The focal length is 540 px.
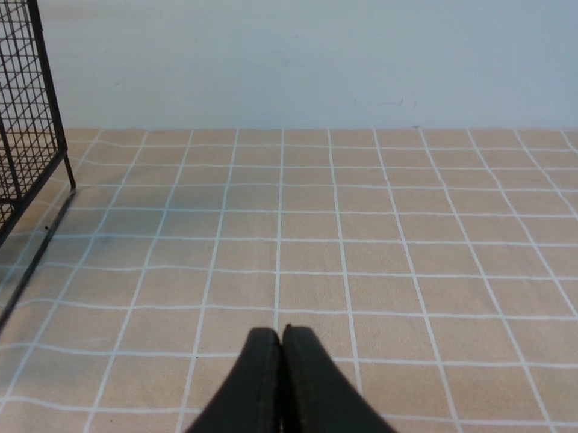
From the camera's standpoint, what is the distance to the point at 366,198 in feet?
1.576

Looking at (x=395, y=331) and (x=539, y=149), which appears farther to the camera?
(x=539, y=149)

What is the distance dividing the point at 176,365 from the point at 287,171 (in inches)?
9.80

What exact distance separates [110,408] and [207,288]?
0.109 m

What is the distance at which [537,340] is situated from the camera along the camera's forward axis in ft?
1.134

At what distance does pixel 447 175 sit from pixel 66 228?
340mm

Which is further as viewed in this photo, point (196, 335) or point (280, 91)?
point (280, 91)

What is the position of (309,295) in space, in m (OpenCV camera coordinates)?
(0.014, 0.054, 0.373)

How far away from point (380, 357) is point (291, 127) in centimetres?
32.0

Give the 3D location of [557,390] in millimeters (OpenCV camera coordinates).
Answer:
(150, 98, 314)

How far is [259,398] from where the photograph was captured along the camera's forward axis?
84 millimetres

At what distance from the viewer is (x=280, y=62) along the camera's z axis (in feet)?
1.788

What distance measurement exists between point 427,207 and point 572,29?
0.763ft

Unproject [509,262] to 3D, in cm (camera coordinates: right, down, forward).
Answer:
(16.1, 3.4, 41.1)

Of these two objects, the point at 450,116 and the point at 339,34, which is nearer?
the point at 339,34

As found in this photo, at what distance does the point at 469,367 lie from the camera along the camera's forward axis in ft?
1.068

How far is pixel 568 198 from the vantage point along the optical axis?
0.487 m

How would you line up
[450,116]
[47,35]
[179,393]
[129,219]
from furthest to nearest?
[450,116]
[47,35]
[129,219]
[179,393]

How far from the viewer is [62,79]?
1.810ft

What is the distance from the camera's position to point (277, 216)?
0.454 m

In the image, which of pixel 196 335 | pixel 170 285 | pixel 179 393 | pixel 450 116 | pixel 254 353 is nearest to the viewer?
pixel 254 353

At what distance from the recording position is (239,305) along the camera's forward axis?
1.192 feet

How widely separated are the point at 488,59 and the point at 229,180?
0.280 meters
